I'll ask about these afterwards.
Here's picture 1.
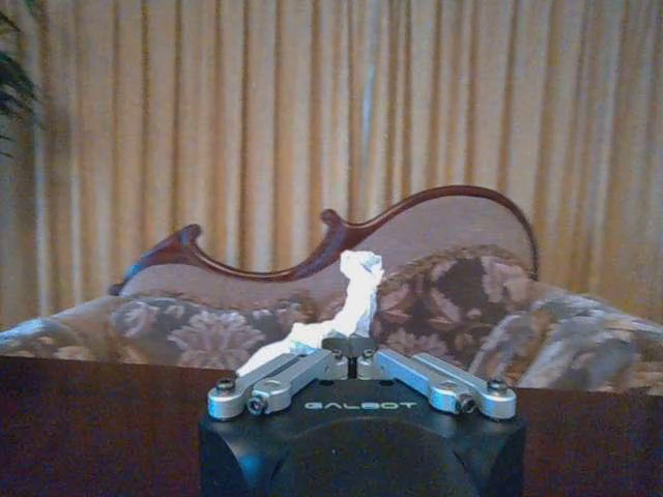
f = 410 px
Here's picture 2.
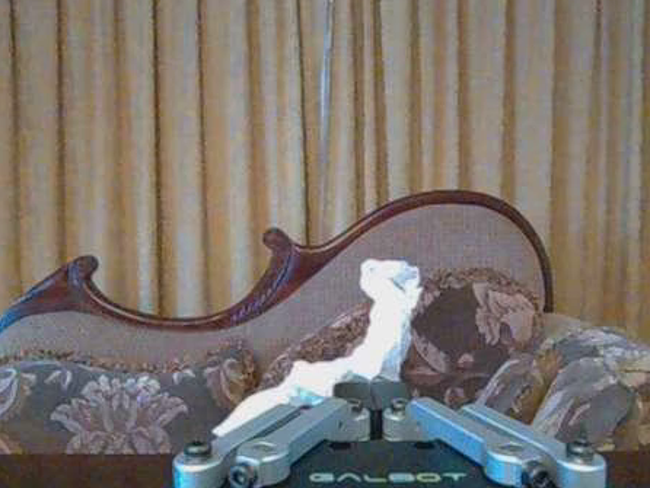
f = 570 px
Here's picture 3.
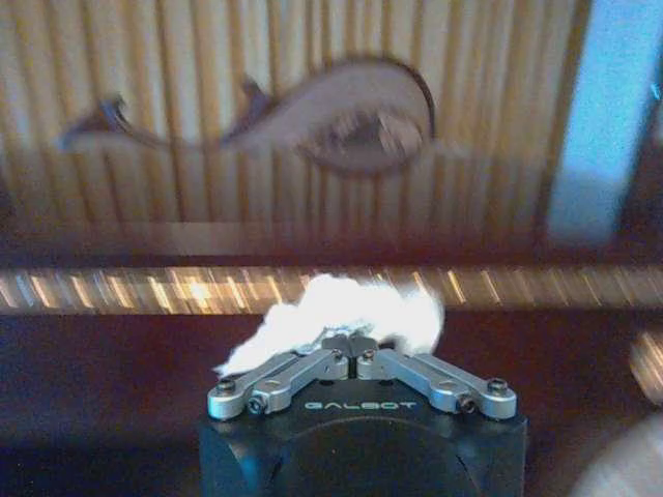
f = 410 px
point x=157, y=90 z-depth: 2.15 meters.
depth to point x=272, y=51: 2.12 meters.
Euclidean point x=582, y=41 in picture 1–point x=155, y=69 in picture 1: 2.16 meters.
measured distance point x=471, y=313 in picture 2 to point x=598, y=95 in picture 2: 1.31 meters.
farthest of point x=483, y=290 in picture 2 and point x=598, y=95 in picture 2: Point x=598, y=95 in picture 2.
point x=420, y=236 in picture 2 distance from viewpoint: 1.63 meters.
